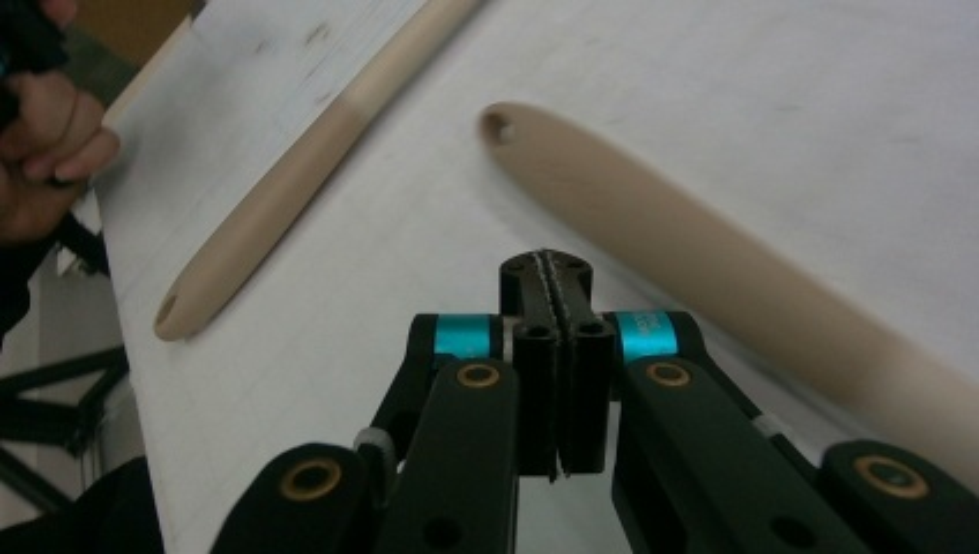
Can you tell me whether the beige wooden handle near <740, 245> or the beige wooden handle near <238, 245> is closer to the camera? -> the beige wooden handle near <740, 245>
